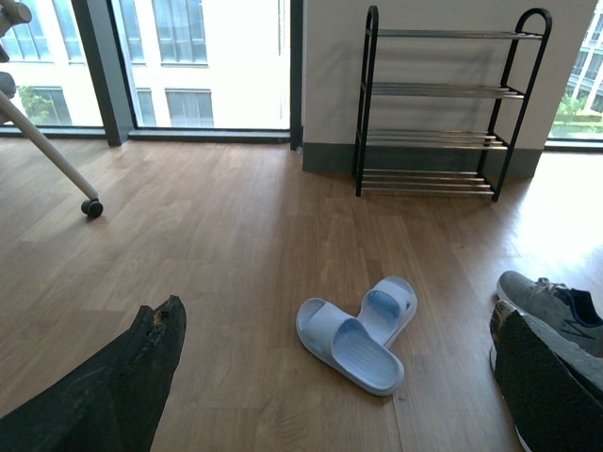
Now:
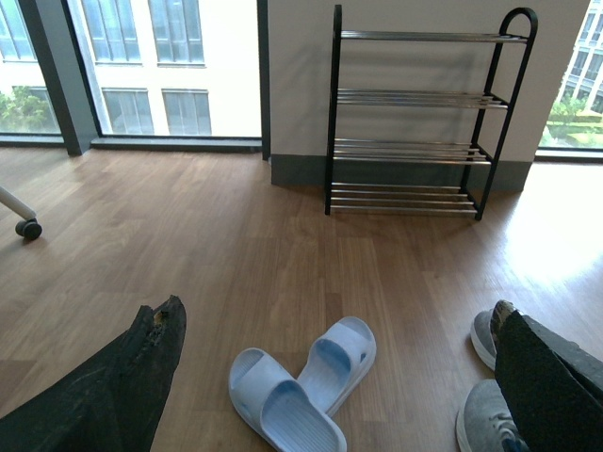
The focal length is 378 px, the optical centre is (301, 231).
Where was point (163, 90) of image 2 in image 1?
[166, 90]
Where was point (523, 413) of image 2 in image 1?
on the gripper
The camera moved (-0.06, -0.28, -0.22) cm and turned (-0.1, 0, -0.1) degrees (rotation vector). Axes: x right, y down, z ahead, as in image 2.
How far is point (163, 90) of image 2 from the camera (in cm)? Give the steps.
In image 1: (166, 90)
Lens distortion: small
With the camera's turn undone = (166, 90) rotated by (0.1, 0, 0.1) degrees = (166, 89)
Shift in x = 166 - 163 = 3 px, too small to triangulate
Estimated depth ≈ 183.5 cm
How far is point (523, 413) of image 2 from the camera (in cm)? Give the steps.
In image 1: it moves with the camera, so can't triangulate
Estimated depth ≈ 8.5 cm
